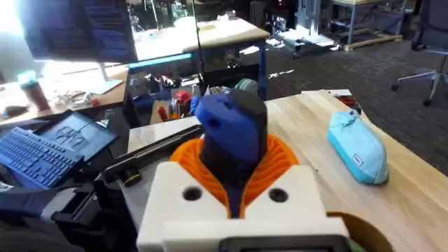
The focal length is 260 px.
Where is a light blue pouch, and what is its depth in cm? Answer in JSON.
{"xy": [359, 148], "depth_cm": 62.5}
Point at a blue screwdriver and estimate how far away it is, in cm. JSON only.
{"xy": [231, 129], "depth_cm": 13.9}
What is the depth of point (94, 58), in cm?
147.6
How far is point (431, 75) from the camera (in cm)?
248.6
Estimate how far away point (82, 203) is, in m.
0.385
